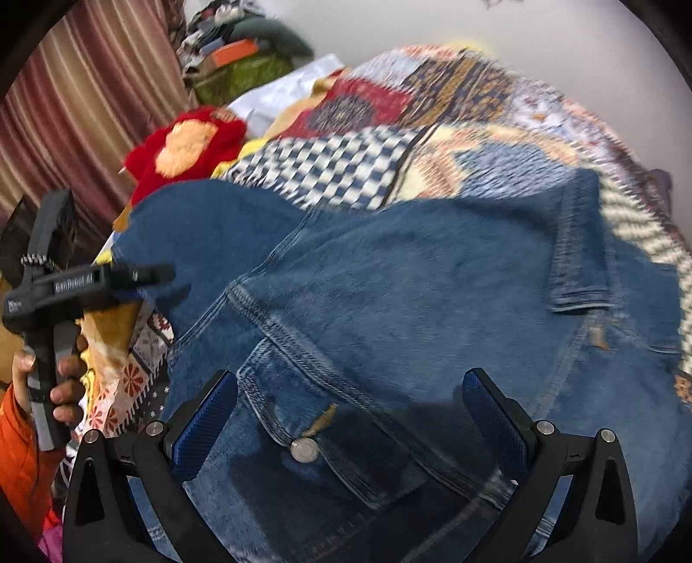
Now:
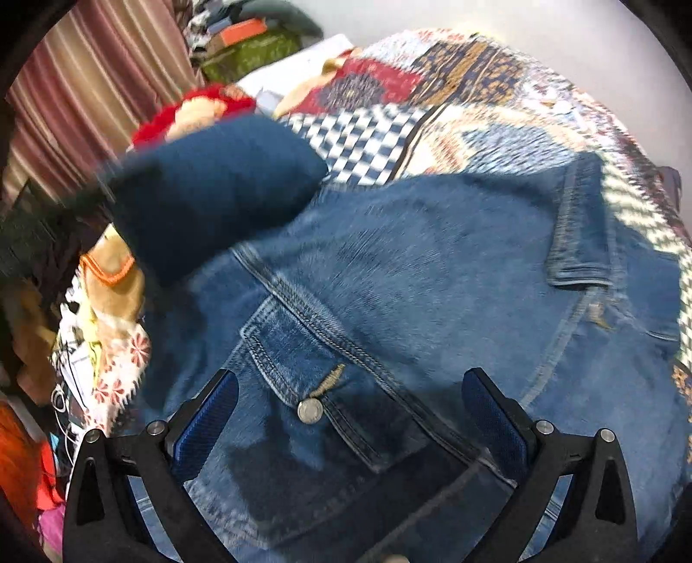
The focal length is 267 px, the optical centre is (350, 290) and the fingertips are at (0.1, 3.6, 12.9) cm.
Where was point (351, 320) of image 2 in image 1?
[342, 359]
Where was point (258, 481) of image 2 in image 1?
[254, 519]
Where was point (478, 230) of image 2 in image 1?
[472, 259]
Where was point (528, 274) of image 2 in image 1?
[526, 301]
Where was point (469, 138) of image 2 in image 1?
[462, 160]
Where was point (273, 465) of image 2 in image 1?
[268, 504]
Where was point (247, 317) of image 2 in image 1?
[242, 359]
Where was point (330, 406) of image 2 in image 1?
[324, 445]
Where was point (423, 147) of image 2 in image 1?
[415, 170]
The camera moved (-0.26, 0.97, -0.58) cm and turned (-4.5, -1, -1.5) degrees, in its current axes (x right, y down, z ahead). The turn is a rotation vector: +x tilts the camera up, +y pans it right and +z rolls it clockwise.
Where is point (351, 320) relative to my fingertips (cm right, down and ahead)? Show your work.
Same point in image 1: (342, 359)
Lens distortion: too large to triangulate
Depth by eye: about 16.1 cm
Right of the camera = (x - centre x) * depth / focal length = (351 - 350) * 16.1 / 267 = 0.1 cm
Down from the camera = (y - centre y) * depth / focal length = (320 - 290) * 16.1 / 267 = 1.8 cm
Offset = (right, down, depth) - fingertips = (0.1, 1.8, 16.1) - (0.1, 3.6, 12.9) = (0.0, -1.8, 3.2) cm
Would closing now pinch that exact spot? no
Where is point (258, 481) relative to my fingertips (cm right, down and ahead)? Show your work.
Same point in image 1: (254, 519)
Lens distortion: too large to triangulate
Depth by eye: about 12.2 cm
Right of the camera: about -5.5 cm
Down from the camera: about 11.4 cm
Offset = (right, down, depth) - fingertips = (-5.5, 11.4, 12.2) - (0.1, 3.6, 12.9) = (-5.6, 7.8, -0.7) cm
Would closing now pinch that exact spot? no
